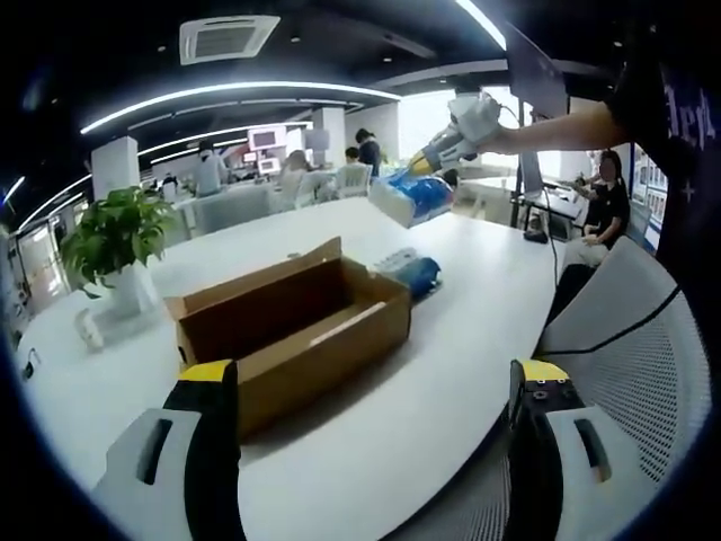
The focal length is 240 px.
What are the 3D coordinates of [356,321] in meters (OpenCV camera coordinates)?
(-0.015, 0.063, 0.248)

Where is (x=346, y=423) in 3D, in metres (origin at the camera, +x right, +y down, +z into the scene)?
(-0.027, 0.177, 0.218)

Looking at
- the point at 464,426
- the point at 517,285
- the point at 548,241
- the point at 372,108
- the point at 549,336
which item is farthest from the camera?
the point at 372,108

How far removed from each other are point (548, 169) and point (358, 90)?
172.52 inches

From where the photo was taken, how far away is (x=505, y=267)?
52.4 centimetres

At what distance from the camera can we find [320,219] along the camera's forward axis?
3.233 feet

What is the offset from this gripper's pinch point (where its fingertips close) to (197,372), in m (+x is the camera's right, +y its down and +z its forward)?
(-0.077, 0.000, -0.045)

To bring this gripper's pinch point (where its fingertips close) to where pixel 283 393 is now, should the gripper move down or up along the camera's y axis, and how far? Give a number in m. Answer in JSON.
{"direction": "down", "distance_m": 0.084}

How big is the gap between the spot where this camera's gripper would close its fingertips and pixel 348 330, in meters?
0.122

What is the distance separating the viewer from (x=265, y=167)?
313.5cm

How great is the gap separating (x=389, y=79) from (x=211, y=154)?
12.694 ft

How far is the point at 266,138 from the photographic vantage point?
2.935 metres

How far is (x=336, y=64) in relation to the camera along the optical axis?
11.444ft

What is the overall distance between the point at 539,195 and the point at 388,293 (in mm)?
1047

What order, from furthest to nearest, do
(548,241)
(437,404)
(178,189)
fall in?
(178,189), (548,241), (437,404)

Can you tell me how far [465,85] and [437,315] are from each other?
18.157ft

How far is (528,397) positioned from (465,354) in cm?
26.1

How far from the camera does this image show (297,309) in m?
0.365

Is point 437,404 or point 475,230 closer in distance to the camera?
point 437,404

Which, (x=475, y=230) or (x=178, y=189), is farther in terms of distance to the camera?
(x=178, y=189)

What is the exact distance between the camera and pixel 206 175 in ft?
6.920

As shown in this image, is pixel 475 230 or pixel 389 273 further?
pixel 475 230

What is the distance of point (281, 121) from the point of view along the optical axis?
5.680 meters

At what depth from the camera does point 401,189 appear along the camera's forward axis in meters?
0.369

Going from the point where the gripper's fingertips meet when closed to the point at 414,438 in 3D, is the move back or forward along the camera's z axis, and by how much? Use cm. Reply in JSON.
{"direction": "forward", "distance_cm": 7.2}

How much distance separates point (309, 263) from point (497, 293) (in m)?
0.408

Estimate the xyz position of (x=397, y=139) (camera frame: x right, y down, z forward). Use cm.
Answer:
(67.3, -312.2, 548.3)
